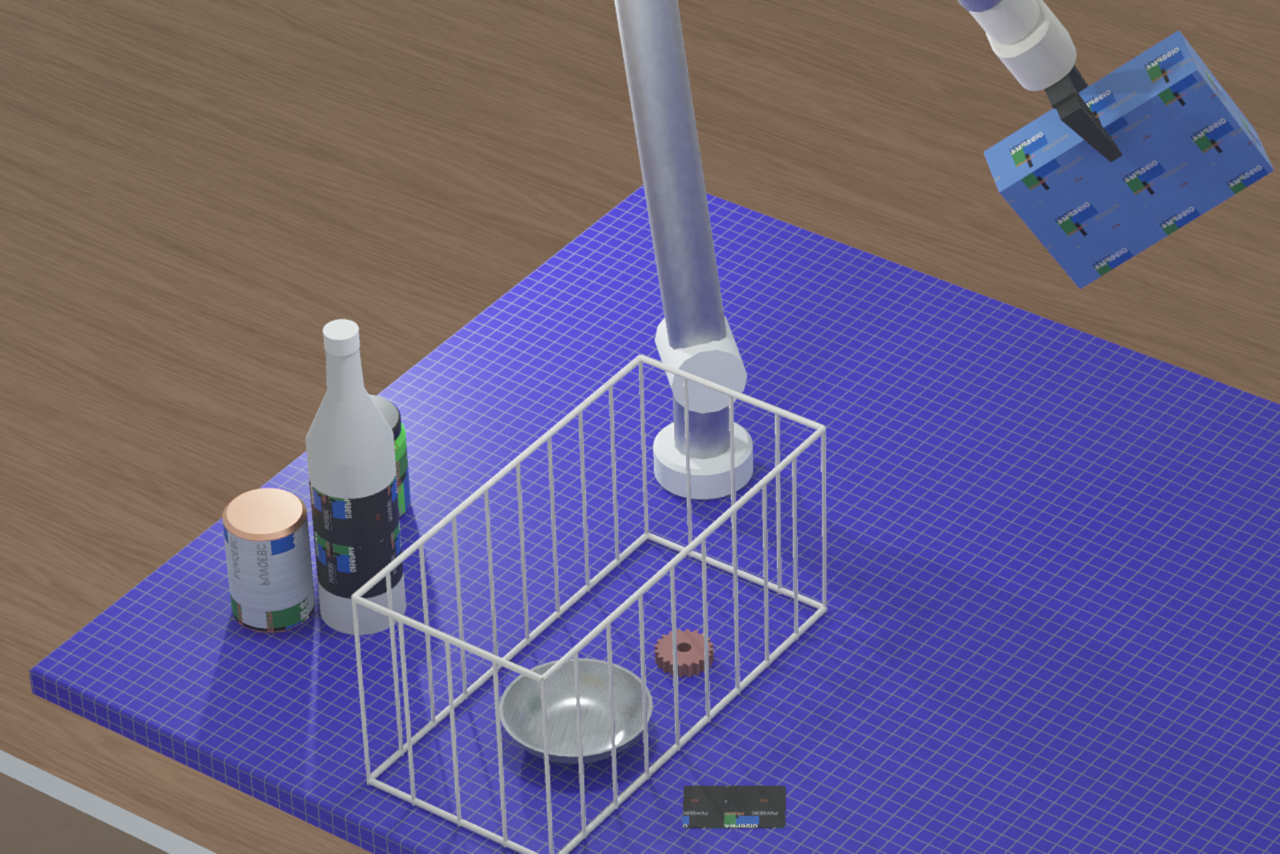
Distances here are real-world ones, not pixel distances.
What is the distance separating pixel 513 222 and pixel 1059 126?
1.96 m

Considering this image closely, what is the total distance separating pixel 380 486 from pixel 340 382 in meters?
0.11

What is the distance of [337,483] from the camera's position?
4072 mm

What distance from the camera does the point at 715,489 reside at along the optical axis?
14.116 feet

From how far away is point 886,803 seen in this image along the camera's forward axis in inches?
156.13

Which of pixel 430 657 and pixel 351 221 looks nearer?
pixel 430 657

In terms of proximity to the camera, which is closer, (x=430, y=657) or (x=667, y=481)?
(x=430, y=657)

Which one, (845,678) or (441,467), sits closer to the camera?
(845,678)

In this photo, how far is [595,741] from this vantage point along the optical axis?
4.04m

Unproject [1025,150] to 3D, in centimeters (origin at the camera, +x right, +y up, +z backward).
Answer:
(34.2, 24.6, -421.3)

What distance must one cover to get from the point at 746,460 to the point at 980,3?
0.51 m

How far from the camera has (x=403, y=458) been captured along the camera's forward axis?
14.013 feet

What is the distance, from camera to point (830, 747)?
4026 mm

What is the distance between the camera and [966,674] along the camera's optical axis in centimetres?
410.0

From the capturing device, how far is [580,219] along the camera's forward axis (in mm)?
6088

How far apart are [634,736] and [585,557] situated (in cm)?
24.3

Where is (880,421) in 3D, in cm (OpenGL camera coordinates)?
(22.3, 0.5, -440.3)
